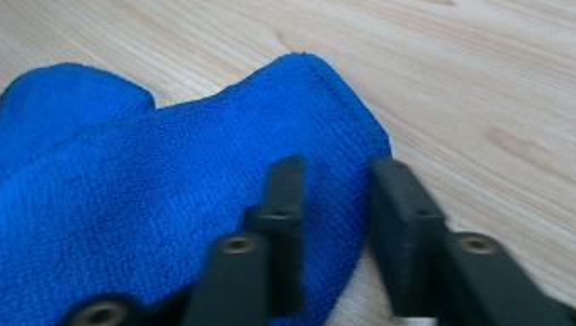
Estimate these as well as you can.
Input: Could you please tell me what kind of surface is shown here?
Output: A light wood-grain surface
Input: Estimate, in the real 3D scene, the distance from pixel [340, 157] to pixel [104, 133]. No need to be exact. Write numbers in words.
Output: six centimetres
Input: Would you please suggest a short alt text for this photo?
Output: Robot gripper over a blue cloth
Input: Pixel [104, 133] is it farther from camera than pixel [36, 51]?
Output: no
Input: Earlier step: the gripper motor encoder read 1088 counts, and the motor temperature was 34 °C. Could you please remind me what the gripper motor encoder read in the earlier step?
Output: The gripper motor encoder read 1088 counts.
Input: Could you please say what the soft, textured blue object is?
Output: It looks like a blue terry or microfibre cloth.
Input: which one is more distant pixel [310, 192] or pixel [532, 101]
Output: pixel [532, 101]
